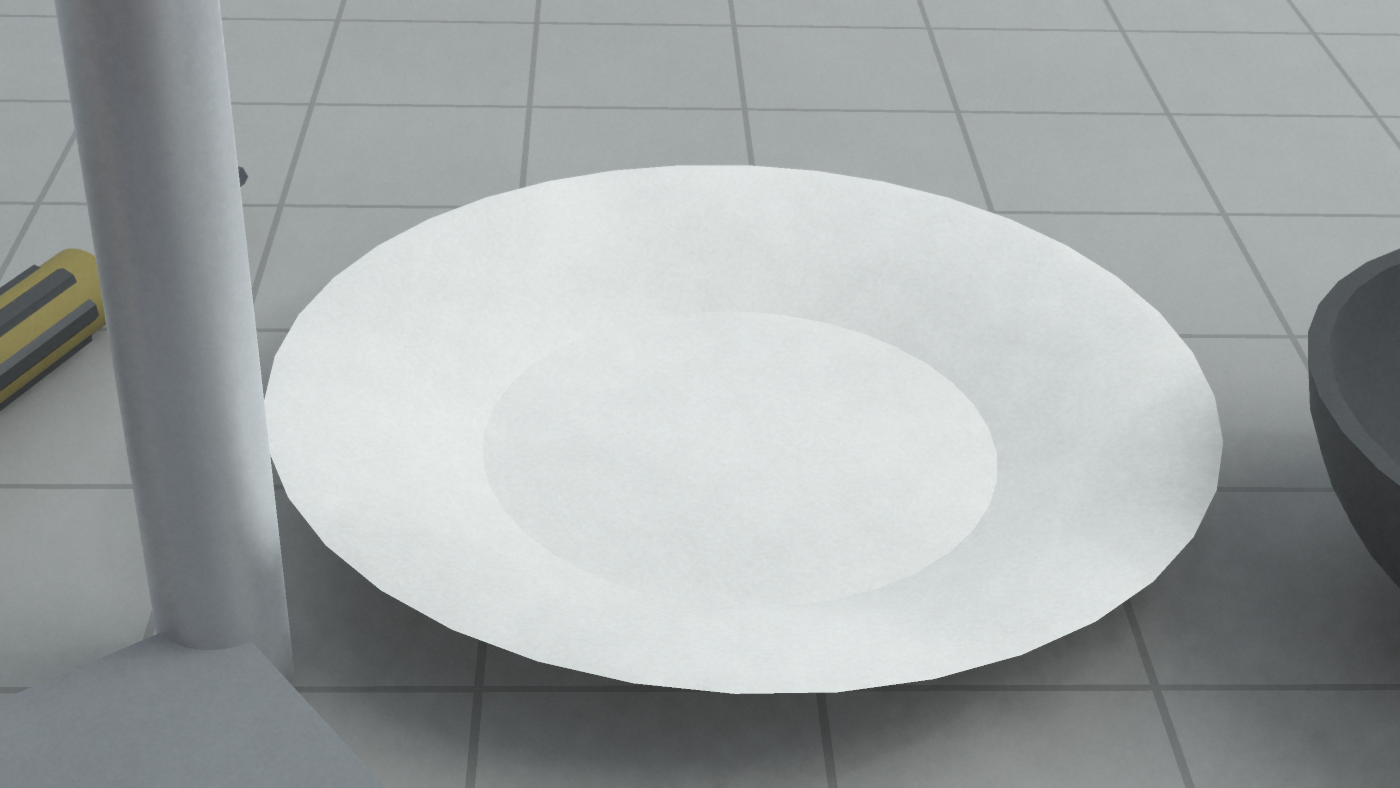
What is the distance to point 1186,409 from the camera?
29.2 cm

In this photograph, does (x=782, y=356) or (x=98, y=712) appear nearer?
(x=98, y=712)

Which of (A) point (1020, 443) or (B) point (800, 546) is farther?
(A) point (1020, 443)

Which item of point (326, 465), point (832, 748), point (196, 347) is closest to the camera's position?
point (196, 347)

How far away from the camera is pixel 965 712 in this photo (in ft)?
0.846

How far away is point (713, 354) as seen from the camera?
0.323 m

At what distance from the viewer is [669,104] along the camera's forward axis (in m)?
0.414

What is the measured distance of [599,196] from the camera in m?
0.345

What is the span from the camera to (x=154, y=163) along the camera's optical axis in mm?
209

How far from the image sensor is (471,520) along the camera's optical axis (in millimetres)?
276

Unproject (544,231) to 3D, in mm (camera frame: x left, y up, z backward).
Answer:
(27, 28, -337)

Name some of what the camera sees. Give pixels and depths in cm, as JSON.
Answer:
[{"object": "plate", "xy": [743, 429], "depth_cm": 30.5}]

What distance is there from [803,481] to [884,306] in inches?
1.97

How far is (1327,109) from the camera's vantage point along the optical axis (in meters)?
0.422

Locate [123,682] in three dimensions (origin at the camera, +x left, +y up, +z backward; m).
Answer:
(0.071, -0.036, -0.241)

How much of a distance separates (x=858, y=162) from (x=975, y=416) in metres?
0.099

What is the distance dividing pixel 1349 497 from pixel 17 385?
20.1 centimetres

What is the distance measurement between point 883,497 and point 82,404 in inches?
5.08
